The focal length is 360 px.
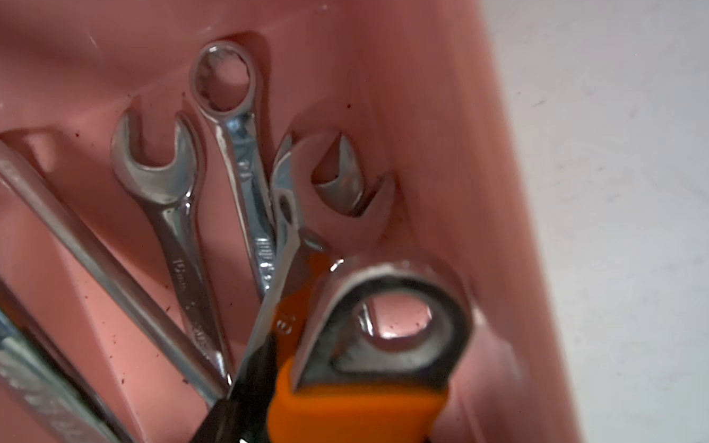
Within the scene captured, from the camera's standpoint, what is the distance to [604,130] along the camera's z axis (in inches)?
4.79

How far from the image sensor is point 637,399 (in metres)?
0.141

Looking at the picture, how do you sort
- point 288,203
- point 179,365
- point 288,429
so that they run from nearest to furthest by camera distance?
point 288,429, point 288,203, point 179,365

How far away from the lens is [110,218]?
0.121 meters

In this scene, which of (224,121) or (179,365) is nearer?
(224,121)

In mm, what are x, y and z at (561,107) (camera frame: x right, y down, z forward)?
(62, -33, 120)

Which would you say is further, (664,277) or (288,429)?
(664,277)

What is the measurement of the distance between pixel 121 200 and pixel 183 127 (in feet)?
0.119

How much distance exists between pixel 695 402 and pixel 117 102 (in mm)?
219

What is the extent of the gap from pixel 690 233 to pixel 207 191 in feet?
0.510

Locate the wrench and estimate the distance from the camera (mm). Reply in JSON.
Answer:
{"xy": [354, 413], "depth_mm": 63}

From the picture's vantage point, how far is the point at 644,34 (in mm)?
115

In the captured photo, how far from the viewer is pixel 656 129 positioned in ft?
0.398

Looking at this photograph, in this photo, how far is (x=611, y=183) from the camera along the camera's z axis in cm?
12.5

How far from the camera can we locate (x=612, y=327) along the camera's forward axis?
0.445ft

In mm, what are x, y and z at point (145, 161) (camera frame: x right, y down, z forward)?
(-74, -20, 116)

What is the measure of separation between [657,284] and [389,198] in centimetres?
9.0

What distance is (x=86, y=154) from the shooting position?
0.376ft
